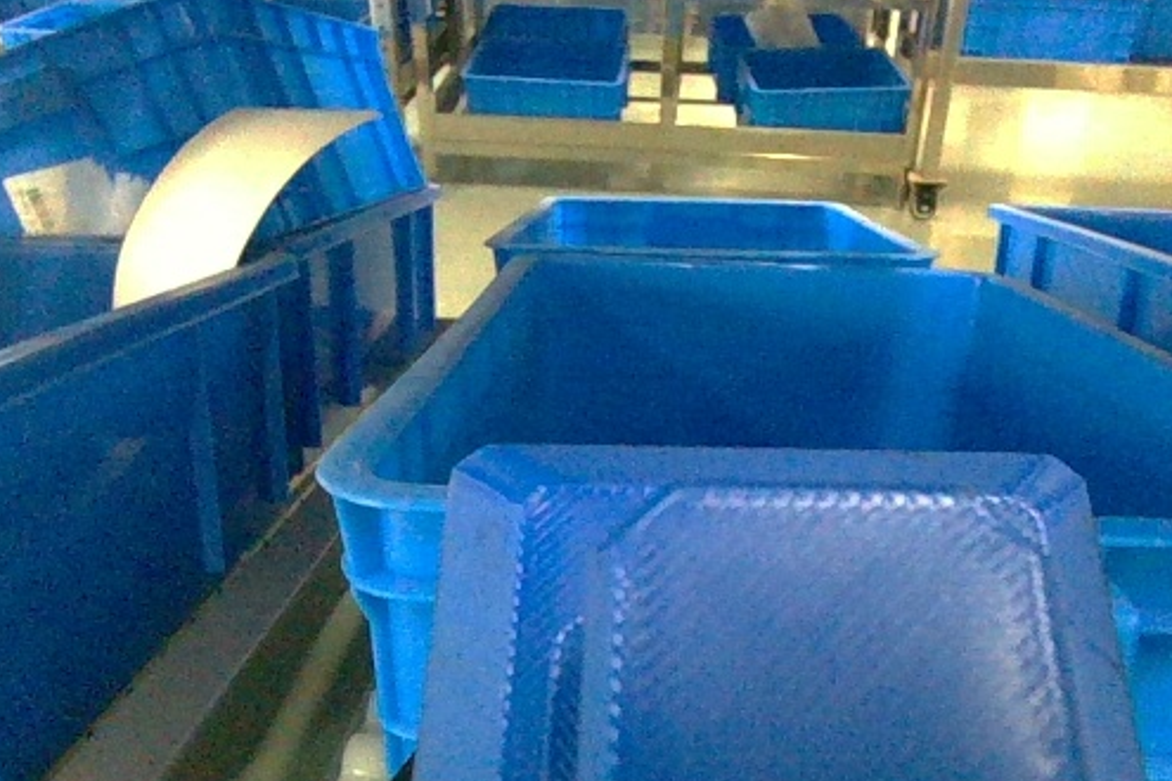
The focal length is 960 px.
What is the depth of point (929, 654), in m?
0.07
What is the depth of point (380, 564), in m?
0.25
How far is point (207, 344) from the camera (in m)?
0.49
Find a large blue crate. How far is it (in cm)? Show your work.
Pixel: (728, 687)
Opposite edges: (422, 745), (1135, 745)
Span in pixels = 1135 - 422 = 713 px
Real span: about 4.8 cm
Distance from the camera = focal length * real span / span in pixels = 960 * 4.8 / 713 = 6.5 cm
